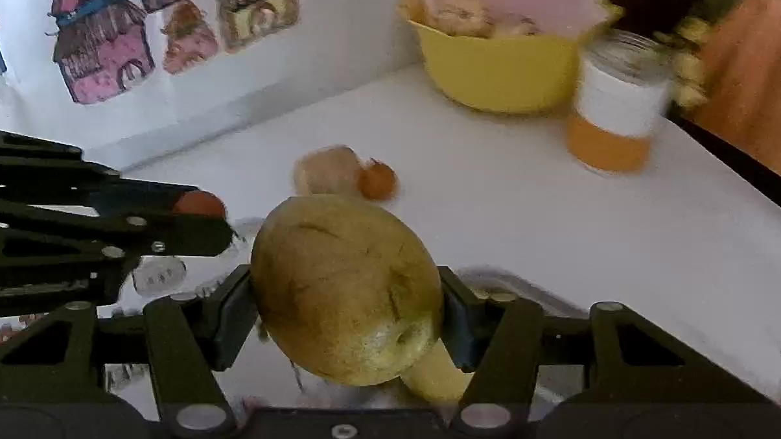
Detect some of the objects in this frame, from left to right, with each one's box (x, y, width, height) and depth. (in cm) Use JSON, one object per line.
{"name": "small orange fruit", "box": [173, 189, 53, 30], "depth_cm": 20.7}
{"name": "yellow fruit", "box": [251, 195, 192, 191], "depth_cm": 10.3}
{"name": "light brown potato", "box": [294, 146, 68, 50], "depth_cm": 33.4}
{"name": "small orange fruit", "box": [358, 160, 40, 41], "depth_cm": 35.5}
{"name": "yellow fruit", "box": [401, 340, 72, 64], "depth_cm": 20.7}

